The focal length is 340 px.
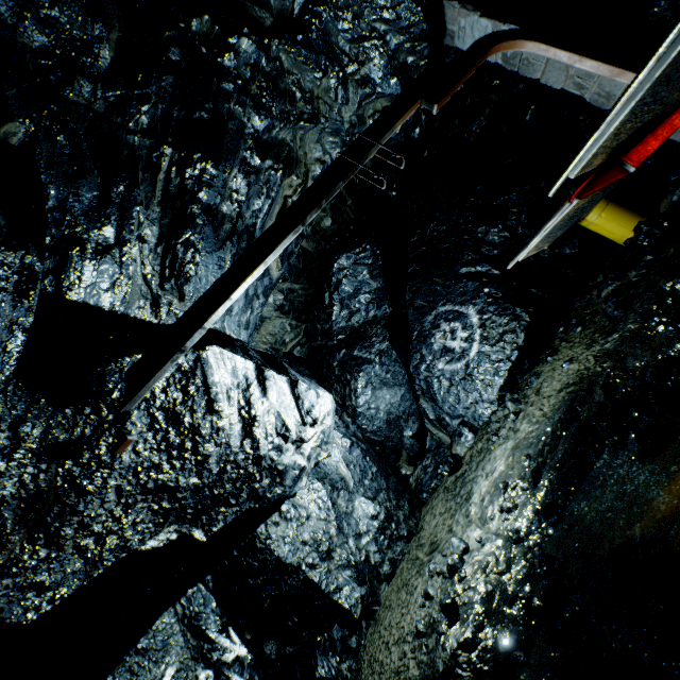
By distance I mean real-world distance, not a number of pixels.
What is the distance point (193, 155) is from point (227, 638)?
7205mm

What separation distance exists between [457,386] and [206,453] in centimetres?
727

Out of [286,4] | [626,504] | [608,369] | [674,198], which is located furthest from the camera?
[674,198]

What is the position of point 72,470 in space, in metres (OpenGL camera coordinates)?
(-1.79, -0.87, -2.28)

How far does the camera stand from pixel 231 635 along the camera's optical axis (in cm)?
566

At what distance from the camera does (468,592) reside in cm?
456

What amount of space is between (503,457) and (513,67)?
6.87 meters

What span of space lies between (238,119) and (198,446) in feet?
12.9

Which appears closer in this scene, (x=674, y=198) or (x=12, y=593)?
(x=12, y=593)

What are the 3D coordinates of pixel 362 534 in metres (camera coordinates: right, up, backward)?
(0.49, -4.21, -7.35)

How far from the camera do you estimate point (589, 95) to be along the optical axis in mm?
5402

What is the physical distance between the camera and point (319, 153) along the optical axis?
622 cm

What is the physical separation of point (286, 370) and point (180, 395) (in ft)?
7.99

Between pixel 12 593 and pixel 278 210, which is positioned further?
pixel 278 210

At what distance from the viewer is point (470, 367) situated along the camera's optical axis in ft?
29.3

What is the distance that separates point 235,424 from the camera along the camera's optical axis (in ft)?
12.8

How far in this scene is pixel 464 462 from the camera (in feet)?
26.5

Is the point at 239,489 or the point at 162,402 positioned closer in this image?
the point at 162,402

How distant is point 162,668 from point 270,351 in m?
5.95

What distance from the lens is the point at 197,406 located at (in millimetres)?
3338

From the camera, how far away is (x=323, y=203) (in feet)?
10.9

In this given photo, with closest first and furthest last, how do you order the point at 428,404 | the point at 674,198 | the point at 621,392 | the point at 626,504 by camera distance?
the point at 626,504 < the point at 621,392 < the point at 674,198 < the point at 428,404

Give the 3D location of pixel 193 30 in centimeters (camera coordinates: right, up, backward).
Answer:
(-152, 322, -354)
